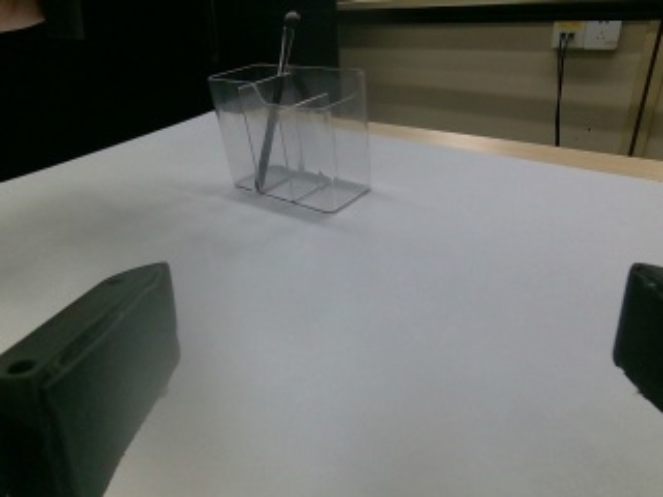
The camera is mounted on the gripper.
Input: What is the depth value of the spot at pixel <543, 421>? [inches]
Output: 7 inches
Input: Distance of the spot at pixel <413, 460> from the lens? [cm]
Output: 18 centimeters
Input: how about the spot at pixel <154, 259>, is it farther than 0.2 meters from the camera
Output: yes
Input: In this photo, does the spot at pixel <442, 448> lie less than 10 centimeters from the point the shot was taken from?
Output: no
